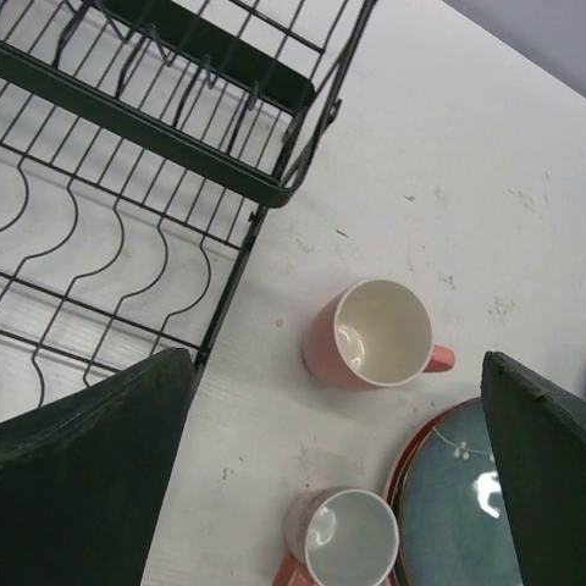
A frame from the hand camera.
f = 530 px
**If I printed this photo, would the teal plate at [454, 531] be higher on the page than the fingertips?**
Nope.

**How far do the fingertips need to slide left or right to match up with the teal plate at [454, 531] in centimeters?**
Something like 8.9 cm to the right.

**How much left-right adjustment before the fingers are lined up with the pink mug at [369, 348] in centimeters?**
Best guess: 1.7 cm to the right.

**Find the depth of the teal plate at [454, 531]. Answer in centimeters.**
The camera is 44.1 cm from the teal plate at [454, 531].

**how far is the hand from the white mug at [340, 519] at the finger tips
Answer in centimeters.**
About 32.0 cm from the white mug at [340, 519].

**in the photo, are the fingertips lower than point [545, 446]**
Nope.

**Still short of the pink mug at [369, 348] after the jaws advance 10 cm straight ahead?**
yep

